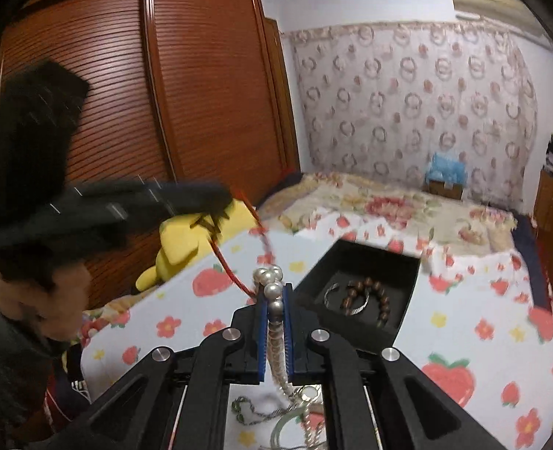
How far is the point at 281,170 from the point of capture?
139.8 centimetres

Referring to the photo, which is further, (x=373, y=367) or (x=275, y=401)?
(x=275, y=401)

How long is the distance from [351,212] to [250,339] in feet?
3.593

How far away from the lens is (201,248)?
678mm

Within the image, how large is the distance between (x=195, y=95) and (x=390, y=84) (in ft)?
5.257

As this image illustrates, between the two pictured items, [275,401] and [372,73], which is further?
[372,73]

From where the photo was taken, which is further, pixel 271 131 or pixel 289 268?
pixel 271 131

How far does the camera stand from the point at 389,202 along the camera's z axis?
3.712 feet

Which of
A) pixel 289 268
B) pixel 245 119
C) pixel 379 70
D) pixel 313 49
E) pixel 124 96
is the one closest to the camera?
pixel 289 268

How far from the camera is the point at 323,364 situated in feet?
0.221

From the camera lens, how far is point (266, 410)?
0.175 m

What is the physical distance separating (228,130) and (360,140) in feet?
4.593

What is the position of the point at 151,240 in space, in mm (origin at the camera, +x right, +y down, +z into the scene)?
(-534, 63, 859)

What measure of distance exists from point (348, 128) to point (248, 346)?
86.89 inches

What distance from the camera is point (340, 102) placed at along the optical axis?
185.2cm

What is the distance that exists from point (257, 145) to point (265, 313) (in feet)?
3.941

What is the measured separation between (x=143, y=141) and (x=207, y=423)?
3.140 ft

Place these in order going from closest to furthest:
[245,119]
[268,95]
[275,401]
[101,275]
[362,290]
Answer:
[275,401] < [362,290] < [101,275] < [245,119] < [268,95]

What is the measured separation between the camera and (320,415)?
0.162 metres

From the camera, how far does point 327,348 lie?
7.0 centimetres

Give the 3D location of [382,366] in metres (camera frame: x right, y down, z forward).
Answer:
(0.036, 0.046, 0.058)

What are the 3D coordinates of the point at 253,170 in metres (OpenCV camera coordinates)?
(-0.126, -0.298, 1.211)

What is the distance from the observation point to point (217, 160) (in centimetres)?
101.5
